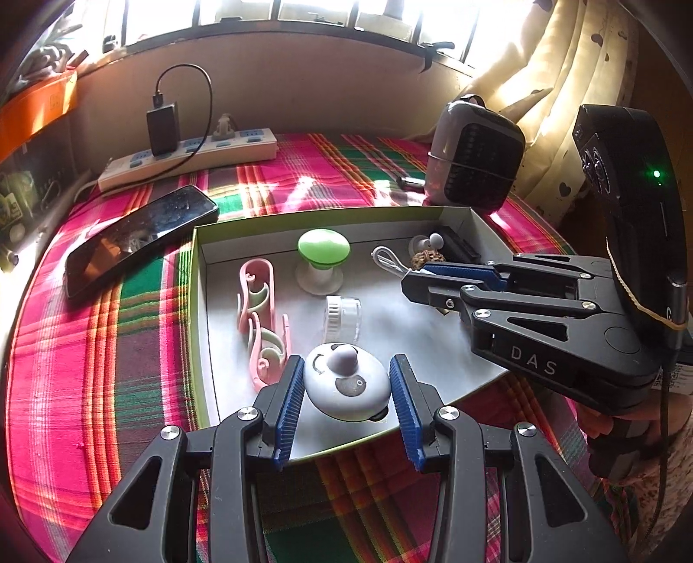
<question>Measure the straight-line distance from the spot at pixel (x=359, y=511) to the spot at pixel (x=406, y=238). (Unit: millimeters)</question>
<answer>About 212 mm.</answer>
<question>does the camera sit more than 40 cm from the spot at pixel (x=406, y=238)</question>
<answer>Nope.</answer>
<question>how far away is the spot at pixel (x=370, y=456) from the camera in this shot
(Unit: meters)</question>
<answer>It's about 0.119 m away.</answer>
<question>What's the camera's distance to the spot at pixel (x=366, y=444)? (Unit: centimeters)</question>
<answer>Somewhere near 12.3 cm.</answer>
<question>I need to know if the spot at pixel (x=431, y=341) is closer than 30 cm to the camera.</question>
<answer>Yep.</answer>
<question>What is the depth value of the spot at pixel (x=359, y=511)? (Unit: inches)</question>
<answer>About 3.9 in from the camera.</answer>
